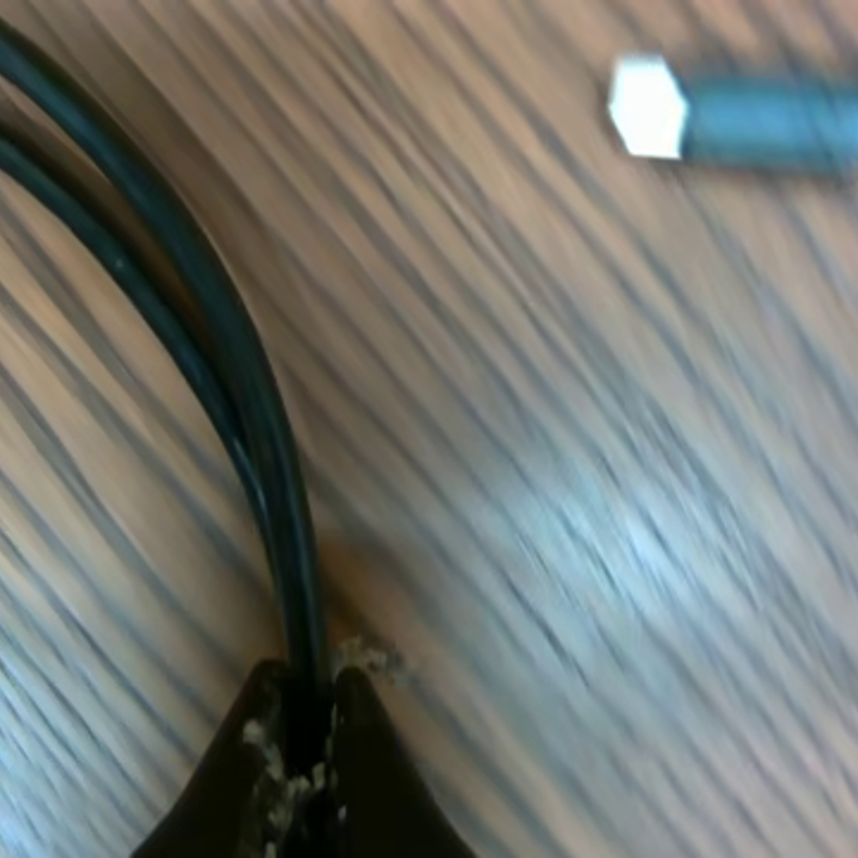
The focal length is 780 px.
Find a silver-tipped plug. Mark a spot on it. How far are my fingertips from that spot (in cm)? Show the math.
Where the fingertips would meet: at (314, 704), depth ≈ 9.5 cm
Silver-tipped plug: at (649, 108), depth ≈ 9.3 cm
Ahead = object depth - fingertip depth = 9.3 - 9.5 = -0.2 cm
Right of the fingertips ≈ 4.0 cm
Down from the fingertips ≈ -7.3 cm
Straight-line distance = sqrt(ahead^2 + right^2 + down^2) = sqrt((-0.2)^2 + 4.0^2 + (-7.3)^2) = 8.3 cm
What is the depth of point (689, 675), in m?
0.099
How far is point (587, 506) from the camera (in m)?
0.098
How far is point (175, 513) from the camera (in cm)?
9.7
